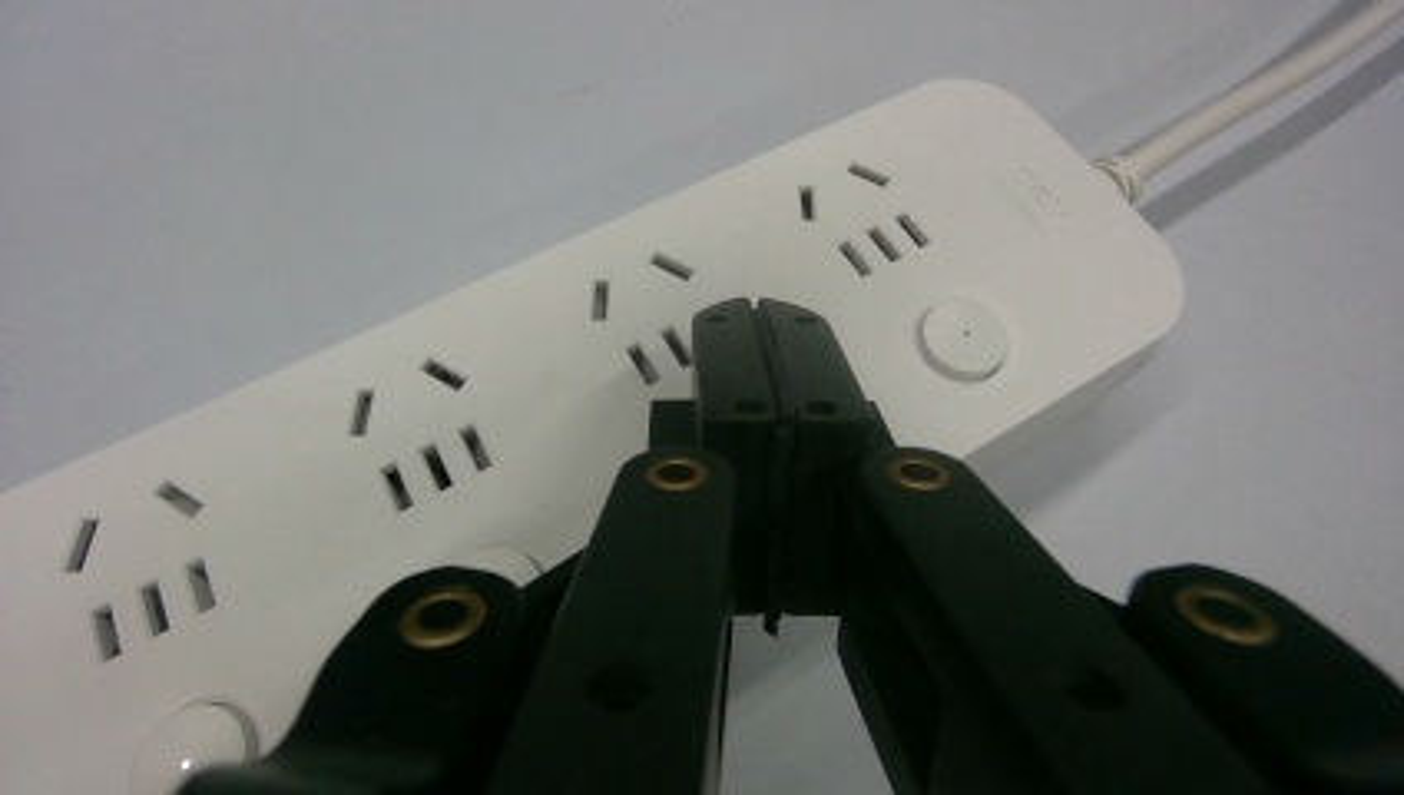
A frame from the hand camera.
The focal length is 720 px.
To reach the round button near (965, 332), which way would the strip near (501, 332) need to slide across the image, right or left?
right
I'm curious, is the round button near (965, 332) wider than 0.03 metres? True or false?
false
